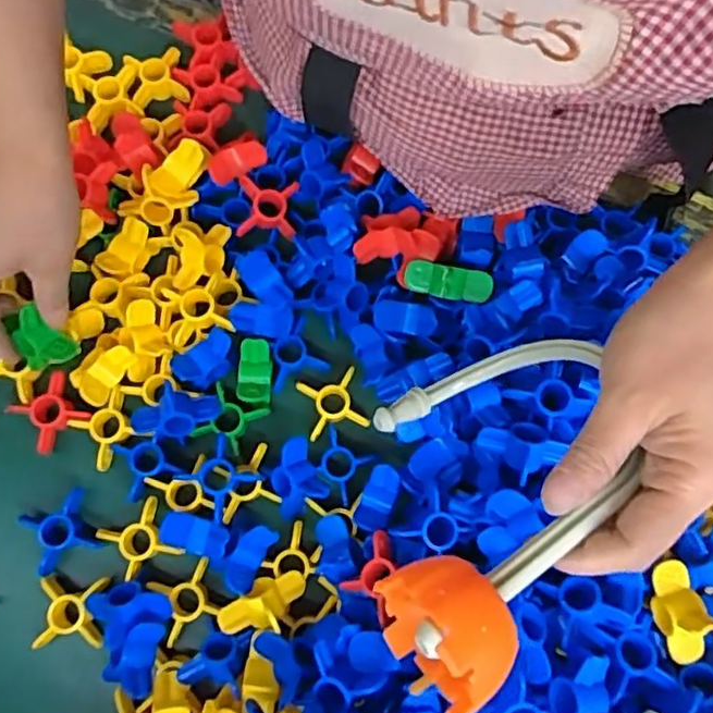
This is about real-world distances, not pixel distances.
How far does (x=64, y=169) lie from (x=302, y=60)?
14.4 cm

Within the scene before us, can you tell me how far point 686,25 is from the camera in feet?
0.667

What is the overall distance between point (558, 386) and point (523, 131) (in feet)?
0.489

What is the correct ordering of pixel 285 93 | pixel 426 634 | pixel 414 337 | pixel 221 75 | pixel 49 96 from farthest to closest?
1. pixel 221 75
2. pixel 414 337
3. pixel 285 93
4. pixel 49 96
5. pixel 426 634

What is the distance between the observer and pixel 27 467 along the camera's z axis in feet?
1.512

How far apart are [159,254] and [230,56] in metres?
0.163

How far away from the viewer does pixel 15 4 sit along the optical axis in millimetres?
336

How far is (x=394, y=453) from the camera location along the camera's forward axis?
46.1cm

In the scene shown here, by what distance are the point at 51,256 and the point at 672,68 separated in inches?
13.01

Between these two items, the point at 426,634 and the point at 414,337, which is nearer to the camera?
the point at 426,634

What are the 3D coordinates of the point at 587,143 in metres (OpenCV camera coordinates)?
(0.123, -0.114, 0.369)

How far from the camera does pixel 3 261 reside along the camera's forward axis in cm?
38.4

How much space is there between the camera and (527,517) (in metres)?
0.377

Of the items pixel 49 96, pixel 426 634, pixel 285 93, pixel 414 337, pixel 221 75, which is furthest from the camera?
pixel 221 75

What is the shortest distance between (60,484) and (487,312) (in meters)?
0.304

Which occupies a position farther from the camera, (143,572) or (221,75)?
(221,75)

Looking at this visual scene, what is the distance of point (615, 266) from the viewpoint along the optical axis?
47.5cm

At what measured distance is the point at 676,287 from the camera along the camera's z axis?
257 millimetres

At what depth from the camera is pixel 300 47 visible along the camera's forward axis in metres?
0.372

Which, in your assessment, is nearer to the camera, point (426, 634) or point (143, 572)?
point (426, 634)

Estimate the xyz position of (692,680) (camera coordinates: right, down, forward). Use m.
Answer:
(0.189, 0.183, 0.391)

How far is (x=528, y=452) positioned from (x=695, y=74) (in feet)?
0.742

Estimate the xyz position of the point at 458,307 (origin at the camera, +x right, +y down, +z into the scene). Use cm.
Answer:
(6.8, -3.3, 46.1)
